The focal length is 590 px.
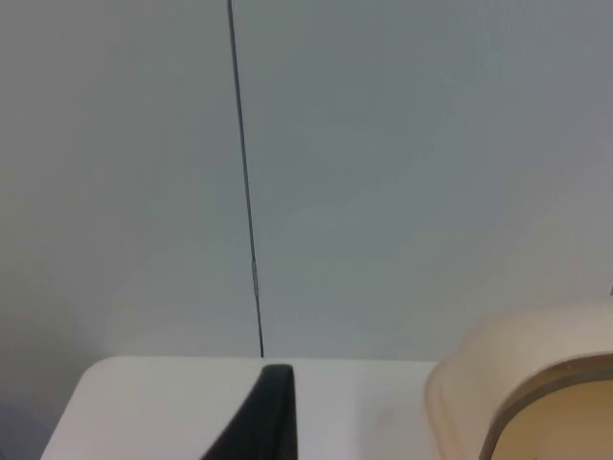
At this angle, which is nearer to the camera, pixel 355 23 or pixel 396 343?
pixel 355 23

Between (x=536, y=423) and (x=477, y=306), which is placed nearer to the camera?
(x=536, y=423)

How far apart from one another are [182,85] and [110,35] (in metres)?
0.07

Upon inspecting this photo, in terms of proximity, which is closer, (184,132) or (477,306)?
(184,132)

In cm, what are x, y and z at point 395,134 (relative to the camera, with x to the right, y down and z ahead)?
(7.8, -9.7, 53.9)

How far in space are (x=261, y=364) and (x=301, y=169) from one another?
0.27 meters

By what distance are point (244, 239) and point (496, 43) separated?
11.84 inches

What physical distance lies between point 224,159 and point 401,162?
16.8cm

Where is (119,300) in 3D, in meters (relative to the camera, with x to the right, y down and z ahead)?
(-0.215, 0.067, 0.664)

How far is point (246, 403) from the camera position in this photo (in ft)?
0.33

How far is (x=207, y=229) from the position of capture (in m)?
0.61

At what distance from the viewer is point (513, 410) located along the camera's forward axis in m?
0.38

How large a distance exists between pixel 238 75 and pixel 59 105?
167mm

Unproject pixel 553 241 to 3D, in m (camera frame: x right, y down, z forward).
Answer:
(0.248, 0.001, 0.604)

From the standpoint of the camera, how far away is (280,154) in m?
0.56

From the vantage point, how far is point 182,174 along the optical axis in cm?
57.1

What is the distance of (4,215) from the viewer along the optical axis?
0.60m

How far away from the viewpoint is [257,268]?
636 millimetres

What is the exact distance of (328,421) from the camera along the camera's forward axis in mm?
636

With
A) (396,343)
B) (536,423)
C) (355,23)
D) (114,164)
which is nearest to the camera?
(536,423)

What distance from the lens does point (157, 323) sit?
0.68m

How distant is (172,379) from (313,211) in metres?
0.27

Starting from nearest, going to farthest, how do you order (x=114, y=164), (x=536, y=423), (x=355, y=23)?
(x=536, y=423) → (x=355, y=23) → (x=114, y=164)
